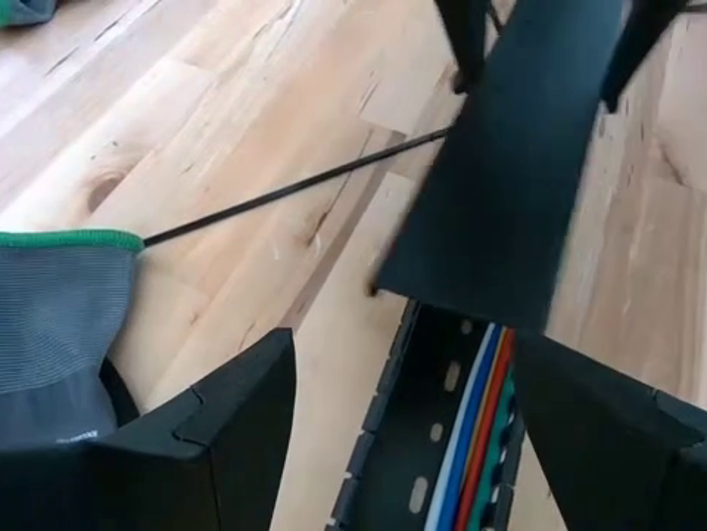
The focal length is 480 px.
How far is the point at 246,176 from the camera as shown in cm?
26.8

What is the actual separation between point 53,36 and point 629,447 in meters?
0.41

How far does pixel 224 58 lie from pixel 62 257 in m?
0.18

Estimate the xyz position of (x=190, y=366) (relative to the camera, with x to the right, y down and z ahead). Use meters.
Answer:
(-0.072, 0.045, 0.212)

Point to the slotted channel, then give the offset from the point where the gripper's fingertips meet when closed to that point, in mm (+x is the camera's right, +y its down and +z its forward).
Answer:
[399,465], offset (6, 60, 80)

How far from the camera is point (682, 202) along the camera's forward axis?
255 millimetres

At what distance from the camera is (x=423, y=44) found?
0.33 meters

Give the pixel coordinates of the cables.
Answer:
[479,421]

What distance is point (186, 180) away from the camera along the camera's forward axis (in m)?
0.27

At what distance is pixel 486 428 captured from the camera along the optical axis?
0.638 feet

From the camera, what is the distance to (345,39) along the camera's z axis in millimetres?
332

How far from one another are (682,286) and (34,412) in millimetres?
297

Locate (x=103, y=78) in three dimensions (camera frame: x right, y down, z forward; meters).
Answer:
(-0.162, -0.121, 0.312)

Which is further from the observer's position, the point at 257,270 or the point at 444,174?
the point at 257,270

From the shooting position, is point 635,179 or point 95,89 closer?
point 635,179

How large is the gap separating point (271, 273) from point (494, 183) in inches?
4.82

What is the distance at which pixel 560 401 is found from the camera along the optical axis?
3.23 inches

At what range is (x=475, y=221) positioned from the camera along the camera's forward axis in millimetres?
147

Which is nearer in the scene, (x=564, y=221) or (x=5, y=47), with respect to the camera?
(x=564, y=221)
